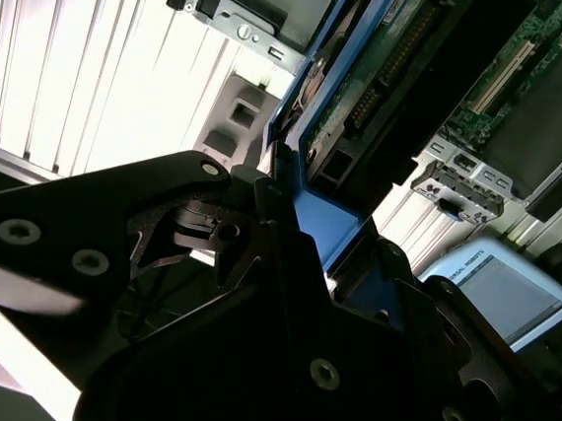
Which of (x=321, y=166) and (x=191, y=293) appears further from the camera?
(x=191, y=293)

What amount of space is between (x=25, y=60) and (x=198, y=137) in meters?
0.220

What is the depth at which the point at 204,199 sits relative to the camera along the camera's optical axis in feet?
0.353

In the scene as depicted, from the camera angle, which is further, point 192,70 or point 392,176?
point 192,70

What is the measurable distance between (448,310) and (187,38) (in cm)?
42.6

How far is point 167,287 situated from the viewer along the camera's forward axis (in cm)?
155.7

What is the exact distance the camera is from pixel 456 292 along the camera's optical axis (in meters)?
0.123

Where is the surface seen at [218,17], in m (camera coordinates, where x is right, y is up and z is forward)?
(-0.044, 0.136, 0.273)

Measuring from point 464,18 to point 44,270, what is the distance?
0.116 metres

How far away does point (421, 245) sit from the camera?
569mm

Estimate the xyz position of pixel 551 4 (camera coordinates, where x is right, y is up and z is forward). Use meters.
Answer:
(0.276, 0.210, 0.389)

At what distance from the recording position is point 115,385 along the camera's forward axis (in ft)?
0.188

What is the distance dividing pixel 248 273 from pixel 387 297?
39 mm

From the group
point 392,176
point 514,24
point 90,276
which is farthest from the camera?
point 392,176

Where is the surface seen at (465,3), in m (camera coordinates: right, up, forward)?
(0.050, 0.056, 0.104)

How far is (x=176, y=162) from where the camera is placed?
0.106m

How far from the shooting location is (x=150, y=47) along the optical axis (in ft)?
1.475

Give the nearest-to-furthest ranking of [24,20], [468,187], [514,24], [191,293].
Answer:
[514,24] → [468,187] → [24,20] → [191,293]

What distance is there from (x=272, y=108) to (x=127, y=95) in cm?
17.9

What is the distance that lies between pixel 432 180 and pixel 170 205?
0.324 meters

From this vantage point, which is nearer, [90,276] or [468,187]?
[90,276]

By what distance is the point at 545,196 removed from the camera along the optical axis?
33.1 cm

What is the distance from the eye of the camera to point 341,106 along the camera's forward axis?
139 mm
